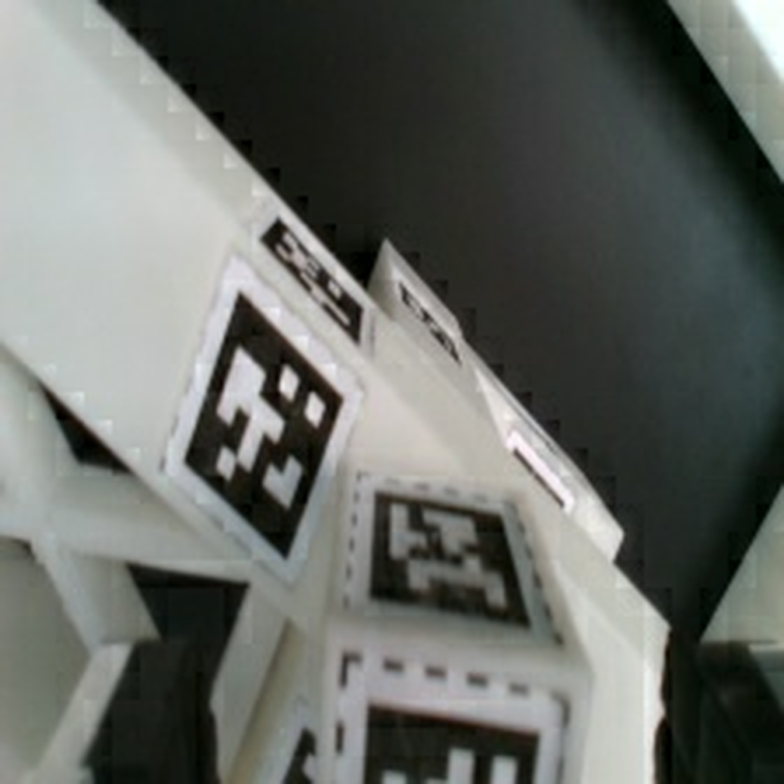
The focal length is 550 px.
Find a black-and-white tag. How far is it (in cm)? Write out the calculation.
Pixel: (264, 418)
Opposite edges: (188, 394), (341, 445)
Apparent span = √((341 − 188)² + (445 − 394)²) = 161 px
Real span ≈ 2.8 cm
Distance from the camera = focal length × real span ÷ apparent span = 550 × 2.8 ÷ 161 = 9.6 cm
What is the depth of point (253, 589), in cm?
11.8
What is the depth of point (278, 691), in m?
0.116
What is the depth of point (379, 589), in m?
0.066
